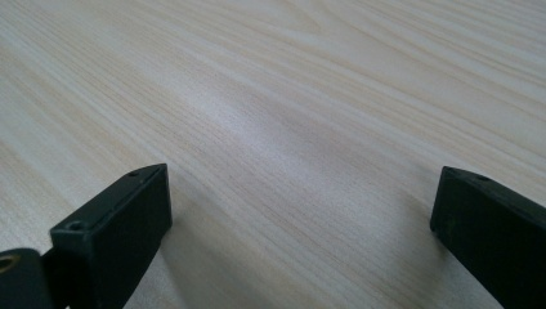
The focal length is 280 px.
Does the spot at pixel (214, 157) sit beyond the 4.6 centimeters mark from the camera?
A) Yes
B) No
A

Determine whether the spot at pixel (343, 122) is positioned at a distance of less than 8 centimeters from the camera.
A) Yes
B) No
B

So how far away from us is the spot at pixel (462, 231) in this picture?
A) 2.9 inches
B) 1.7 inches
A

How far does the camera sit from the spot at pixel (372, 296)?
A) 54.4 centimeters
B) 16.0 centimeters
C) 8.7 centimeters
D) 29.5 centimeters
C

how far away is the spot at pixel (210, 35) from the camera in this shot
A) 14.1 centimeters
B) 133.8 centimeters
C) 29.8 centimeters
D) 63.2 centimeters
A

